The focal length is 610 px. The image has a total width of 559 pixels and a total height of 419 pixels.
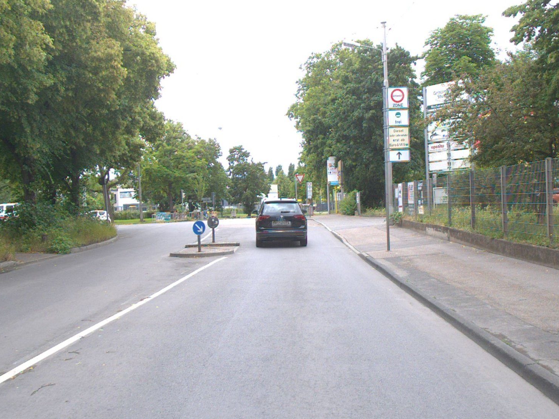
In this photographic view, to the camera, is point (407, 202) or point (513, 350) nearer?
point (513, 350)

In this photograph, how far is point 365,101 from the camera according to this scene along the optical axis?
4226 centimetres

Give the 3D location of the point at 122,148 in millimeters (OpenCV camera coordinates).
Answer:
(-9306, -3469, 36513)

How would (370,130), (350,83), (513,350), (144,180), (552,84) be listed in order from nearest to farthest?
1. (513,350)
2. (552,84)
3. (370,130)
4. (350,83)
5. (144,180)

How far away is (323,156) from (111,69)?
132ft

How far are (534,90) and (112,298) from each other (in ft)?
41.0

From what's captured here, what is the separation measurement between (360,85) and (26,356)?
1536 inches

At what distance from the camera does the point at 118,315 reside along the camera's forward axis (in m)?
9.00

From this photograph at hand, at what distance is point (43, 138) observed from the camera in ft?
82.4

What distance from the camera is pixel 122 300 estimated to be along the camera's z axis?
1040 cm

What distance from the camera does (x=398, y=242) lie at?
20.0 metres

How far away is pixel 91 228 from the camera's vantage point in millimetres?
26230

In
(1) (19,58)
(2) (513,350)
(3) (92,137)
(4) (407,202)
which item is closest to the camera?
(2) (513,350)

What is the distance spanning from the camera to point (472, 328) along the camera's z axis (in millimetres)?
7354

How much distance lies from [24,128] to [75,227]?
5.64 m

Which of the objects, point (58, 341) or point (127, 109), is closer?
point (58, 341)

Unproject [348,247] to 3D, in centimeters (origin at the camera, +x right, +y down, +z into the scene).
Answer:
(236, 122, 2097)

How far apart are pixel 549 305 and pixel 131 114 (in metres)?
24.6

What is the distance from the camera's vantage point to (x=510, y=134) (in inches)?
606

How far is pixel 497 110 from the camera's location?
15.4 m

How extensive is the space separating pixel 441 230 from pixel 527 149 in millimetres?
5576

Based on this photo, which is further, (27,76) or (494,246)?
(27,76)

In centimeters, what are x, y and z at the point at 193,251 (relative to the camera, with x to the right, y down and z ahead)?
(-282, 131, 2014)
